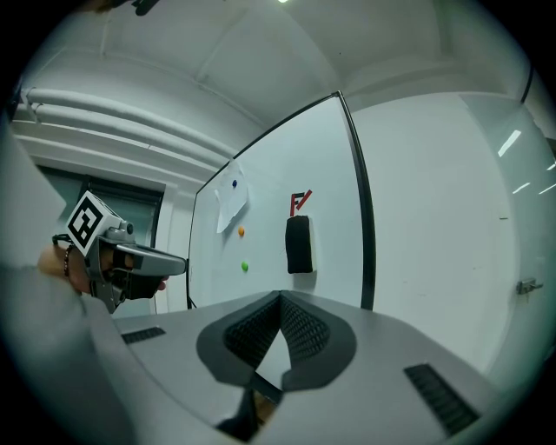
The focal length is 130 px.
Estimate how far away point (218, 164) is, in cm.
109.7
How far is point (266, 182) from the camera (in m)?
0.401
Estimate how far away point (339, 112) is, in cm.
26.1
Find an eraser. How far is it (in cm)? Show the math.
Location: (299, 245)
Endpoints: (296, 215), (301, 273)
Size in the image = sqrt((301 - 296)^2 + (273 - 215)^2) = 58 px
Physical size: about 11.4 cm
Depth = focal length * physical size / size in the image = 130 * 11.4 / 58 = 25.6 cm
